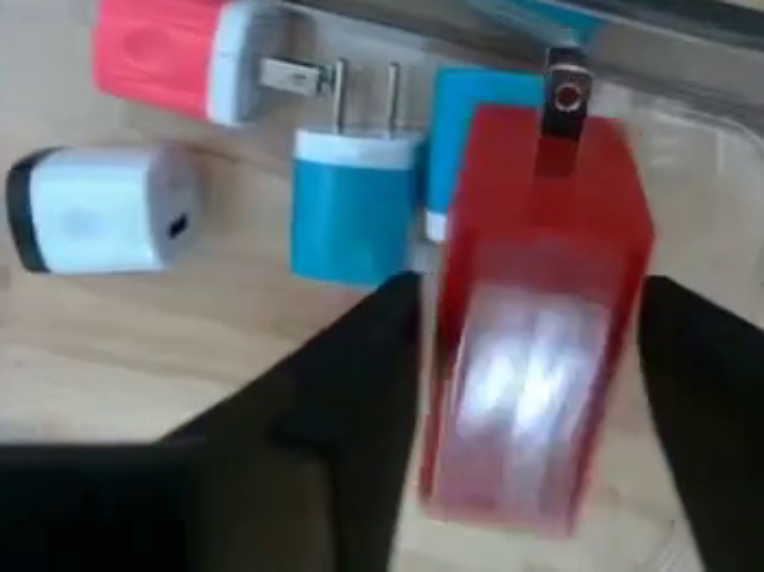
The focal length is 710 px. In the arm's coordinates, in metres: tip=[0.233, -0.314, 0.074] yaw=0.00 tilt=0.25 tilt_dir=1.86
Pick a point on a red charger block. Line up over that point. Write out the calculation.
Red charger block: pixel (548, 243)
Spot straight below the gripper: (532, 304)
Offset right in the picture ≈ 0.002 m
Offset up in the picture ≈ 0.013 m
Picture right, in the arm's axes = (cos(yaw), sin(yaw)) = (cos(0.00), sin(0.00)) = (1.000, 0.000)
Picture up, in the arm's axes = (-sin(yaw), cos(yaw)) = (0.000, 1.000)
Move = offset right × picture right + offset up × picture up = 0.002 × (1.000, 0.000) + 0.013 × (0.000, 1.000) = (0.002, 0.013) m
New position = tip + move = (0.233, -0.314) + (0.002, 0.013) = (0.235, -0.301) m
Length of the move = √(0.002² + 0.013²) = 0.013 m
Already lined up (within 0.02 m)? 0.013 < 0.02, so yes
